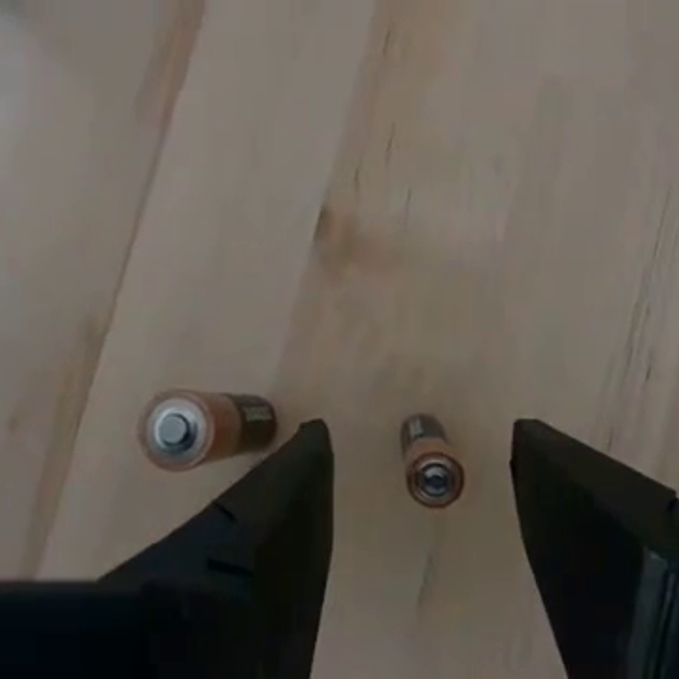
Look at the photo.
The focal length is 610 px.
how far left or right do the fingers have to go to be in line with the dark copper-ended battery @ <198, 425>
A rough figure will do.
It comes to 0.04 m to the left.
